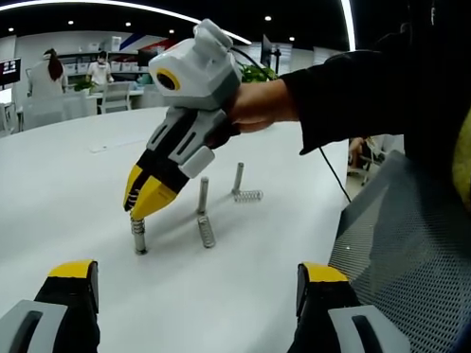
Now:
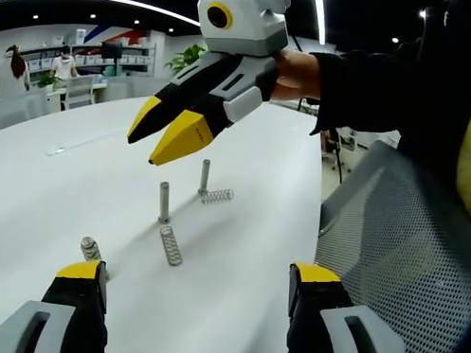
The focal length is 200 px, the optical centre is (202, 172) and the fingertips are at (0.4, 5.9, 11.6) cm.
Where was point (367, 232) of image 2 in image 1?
[378, 234]
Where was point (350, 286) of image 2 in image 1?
[361, 284]
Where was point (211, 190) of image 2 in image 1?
[244, 190]
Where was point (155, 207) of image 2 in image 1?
[194, 201]
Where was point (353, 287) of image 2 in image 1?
[363, 283]
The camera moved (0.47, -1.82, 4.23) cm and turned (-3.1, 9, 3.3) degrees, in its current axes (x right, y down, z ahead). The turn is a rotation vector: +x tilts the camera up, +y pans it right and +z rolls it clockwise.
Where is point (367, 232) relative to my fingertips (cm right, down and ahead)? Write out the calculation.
Same point in image 1: (378, 234)
Lens distortion: too large to triangulate
Estimated depth ≈ 17.9 cm
Right of the camera ≈ 20.6 cm
Down from the camera ≈ 7.5 cm
Offset = (right, down, depth) − fingertips = (20.6, 7.5, 17.9) − (0.4, 5.9, 11.6) = (20.2, 1.6, 6.3) cm
Would the fingertips close on that exact spot? no
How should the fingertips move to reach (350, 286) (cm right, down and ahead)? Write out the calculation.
Same point in image 1: (361, 284)
Lens distortion: too large to triangulate
Estimated depth ≈ 14.7 cm
Right of the camera ≈ 16.1 cm
Down from the camera ≈ 12.4 cm
Offset = (right, down, depth) − fingertips = (16.1, 12.4, 14.7) − (0.4, 5.9, 11.6) = (15.7, 6.5, 3.1) cm
Would the fingertips close on that exact spot? no
